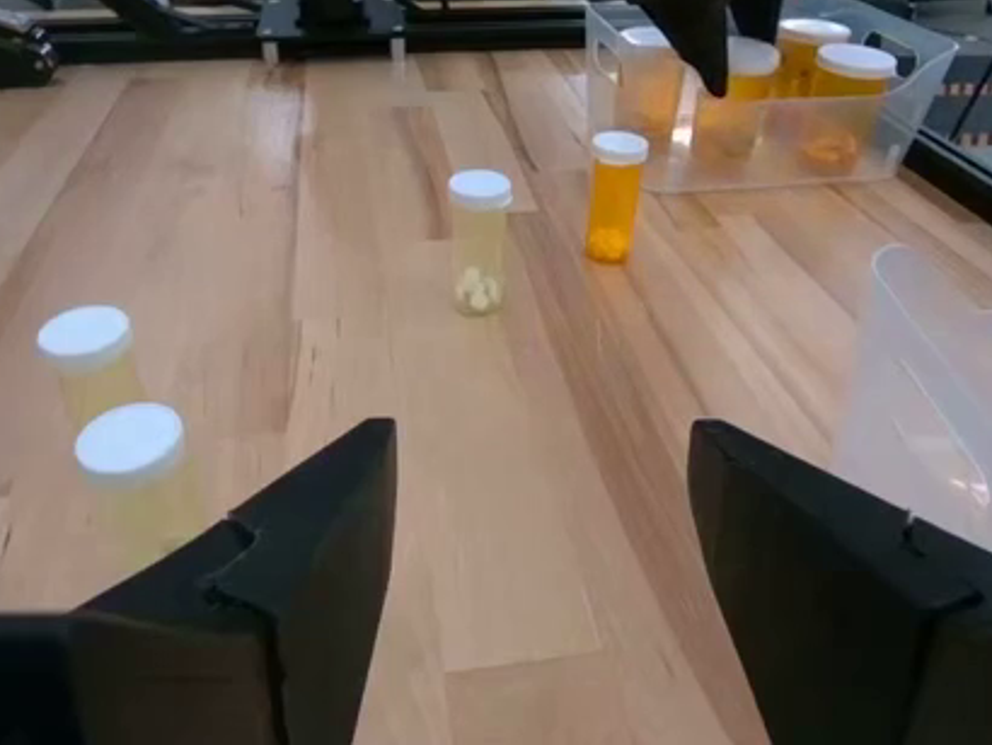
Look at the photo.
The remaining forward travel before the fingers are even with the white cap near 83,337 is thirteen centimetres.
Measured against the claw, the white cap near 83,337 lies left.
